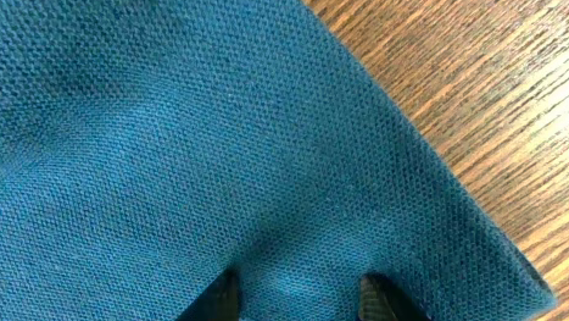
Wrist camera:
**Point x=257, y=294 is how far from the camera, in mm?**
about 99 millimetres

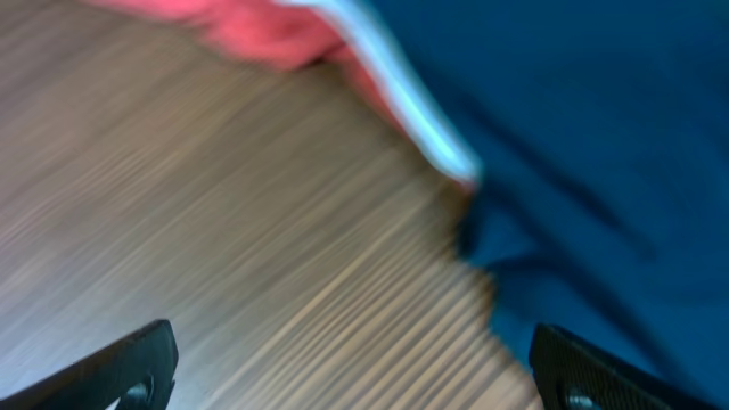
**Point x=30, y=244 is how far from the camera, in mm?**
about 217 millimetres

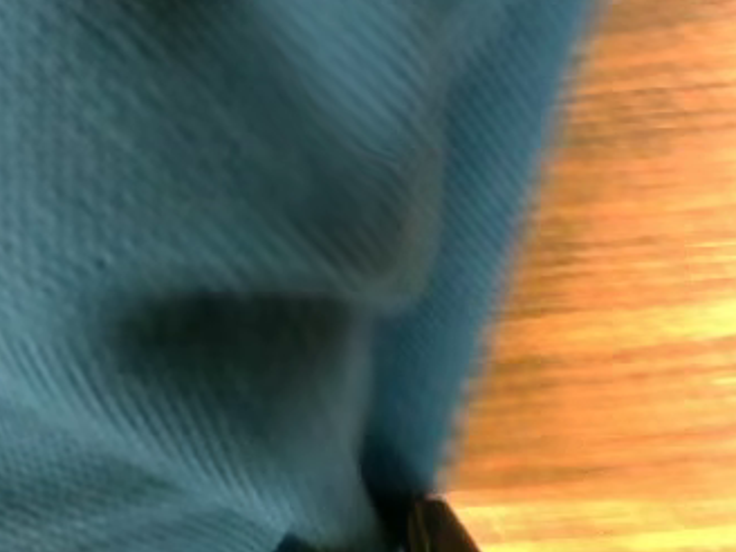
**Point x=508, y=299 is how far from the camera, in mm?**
about 91 millimetres

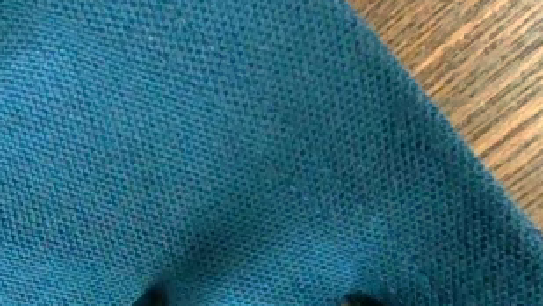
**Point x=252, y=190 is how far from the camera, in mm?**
about 90 millimetres

